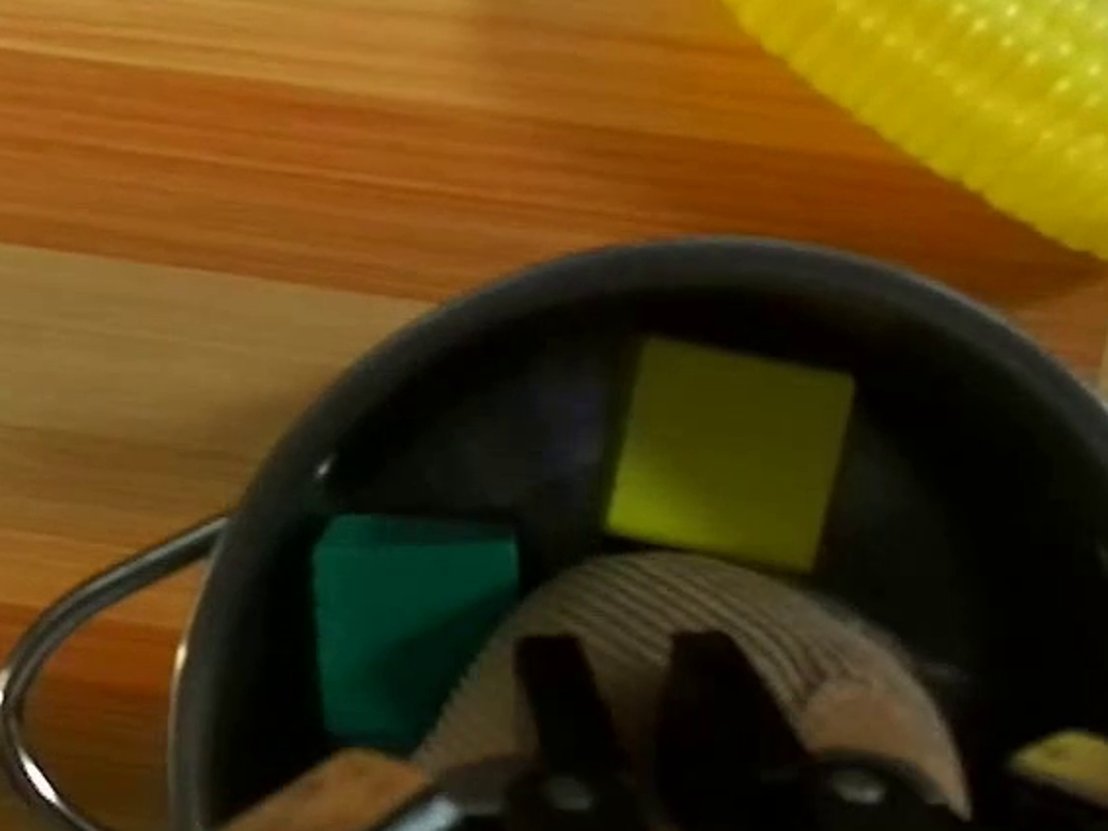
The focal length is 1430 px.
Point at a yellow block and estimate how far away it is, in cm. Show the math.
Location: (734, 418)
Opposite edges: (624, 433), (836, 476)
Size in pixels = √((836 − 624)² + (476 − 433)²) = 216 px
Actual size ≈ 2.9 cm
Distance = focal length × actual size ÷ size in pixels = 1430 × 2.9 ÷ 216 = 19.2 cm
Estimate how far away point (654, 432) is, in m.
0.193
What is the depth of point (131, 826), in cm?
26.9
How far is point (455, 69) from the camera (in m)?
0.236
